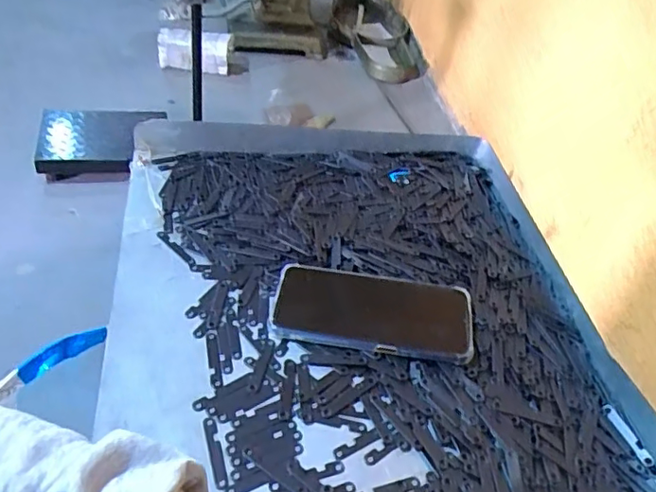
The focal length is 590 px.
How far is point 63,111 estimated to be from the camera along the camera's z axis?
1.993 m

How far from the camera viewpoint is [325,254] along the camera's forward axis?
54.4 centimetres

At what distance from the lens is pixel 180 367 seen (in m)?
0.443

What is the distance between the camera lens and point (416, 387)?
0.453 m

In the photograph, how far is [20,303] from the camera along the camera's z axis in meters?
1.572

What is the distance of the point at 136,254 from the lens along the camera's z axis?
525mm

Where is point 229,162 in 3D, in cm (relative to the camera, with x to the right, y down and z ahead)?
(-10.7, -9.1, 63.8)

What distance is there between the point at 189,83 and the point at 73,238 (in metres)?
1.016

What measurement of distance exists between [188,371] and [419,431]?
6.96 inches

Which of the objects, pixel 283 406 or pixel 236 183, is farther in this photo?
pixel 236 183

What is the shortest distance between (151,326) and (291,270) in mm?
128

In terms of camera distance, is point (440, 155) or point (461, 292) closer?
point (461, 292)

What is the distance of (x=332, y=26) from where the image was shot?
2.716 m

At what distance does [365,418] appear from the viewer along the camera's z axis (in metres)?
0.428

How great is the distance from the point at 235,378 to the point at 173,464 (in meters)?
0.147

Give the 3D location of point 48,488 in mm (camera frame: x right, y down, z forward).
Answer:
(-131, 114, 275)

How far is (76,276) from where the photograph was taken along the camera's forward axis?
5.324 ft

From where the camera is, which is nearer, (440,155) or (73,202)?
(440,155)

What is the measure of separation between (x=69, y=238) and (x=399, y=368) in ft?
4.779

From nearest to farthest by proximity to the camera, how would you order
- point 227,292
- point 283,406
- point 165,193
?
1. point 283,406
2. point 227,292
3. point 165,193

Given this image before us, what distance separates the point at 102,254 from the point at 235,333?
1290 mm

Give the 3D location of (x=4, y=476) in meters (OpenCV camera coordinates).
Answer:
(-0.153, 0.109, 0.279)

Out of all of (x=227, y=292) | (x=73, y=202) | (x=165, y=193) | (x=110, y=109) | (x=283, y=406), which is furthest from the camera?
(x=110, y=109)
